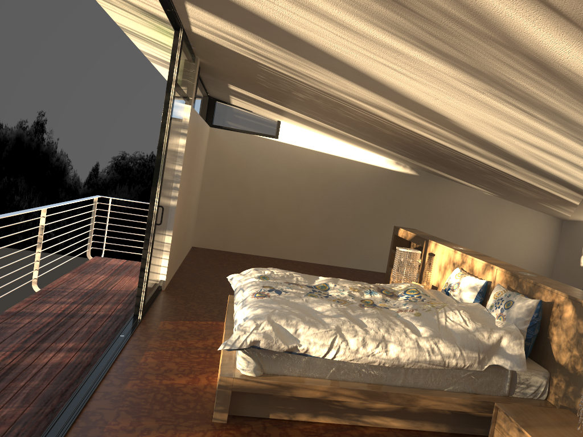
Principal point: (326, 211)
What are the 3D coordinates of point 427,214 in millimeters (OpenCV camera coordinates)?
(1789, 58, 8900)

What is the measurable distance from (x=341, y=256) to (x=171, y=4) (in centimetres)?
580

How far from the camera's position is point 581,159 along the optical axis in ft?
13.5

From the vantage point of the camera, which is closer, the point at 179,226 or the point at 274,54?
the point at 274,54

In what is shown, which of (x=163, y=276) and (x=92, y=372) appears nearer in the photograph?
(x=92, y=372)

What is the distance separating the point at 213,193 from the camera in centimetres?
827

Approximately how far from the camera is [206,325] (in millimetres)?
4462

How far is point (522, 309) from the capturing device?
3.36 m

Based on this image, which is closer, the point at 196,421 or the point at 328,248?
the point at 196,421

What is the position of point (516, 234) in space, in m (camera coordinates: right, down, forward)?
(3.48, 0.42, 9.21)

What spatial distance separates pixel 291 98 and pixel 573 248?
239 inches

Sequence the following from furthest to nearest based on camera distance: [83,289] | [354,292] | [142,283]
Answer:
[83,289] → [142,283] → [354,292]

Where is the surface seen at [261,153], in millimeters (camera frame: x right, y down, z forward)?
(-1078, -946, 8339)

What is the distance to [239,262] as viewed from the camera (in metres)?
7.59

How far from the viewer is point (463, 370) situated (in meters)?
3.14

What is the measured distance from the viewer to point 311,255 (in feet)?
28.3

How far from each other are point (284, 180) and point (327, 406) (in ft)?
18.8

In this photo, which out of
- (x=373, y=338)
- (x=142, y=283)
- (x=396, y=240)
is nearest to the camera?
(x=373, y=338)

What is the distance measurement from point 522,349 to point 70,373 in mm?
2814

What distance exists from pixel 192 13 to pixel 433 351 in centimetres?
283

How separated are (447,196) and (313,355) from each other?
648 cm

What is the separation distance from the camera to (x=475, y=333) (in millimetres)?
3214

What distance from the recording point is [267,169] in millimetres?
8374
